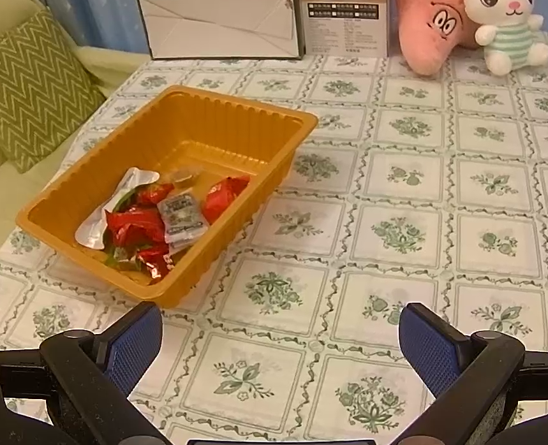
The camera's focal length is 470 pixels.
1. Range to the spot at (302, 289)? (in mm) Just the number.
426
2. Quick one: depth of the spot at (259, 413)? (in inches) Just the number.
13.7
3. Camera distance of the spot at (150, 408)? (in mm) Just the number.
359
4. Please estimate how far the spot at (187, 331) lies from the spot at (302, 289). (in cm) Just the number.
10.9
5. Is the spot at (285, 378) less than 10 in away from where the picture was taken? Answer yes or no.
No
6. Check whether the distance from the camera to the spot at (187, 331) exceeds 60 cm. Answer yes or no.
No
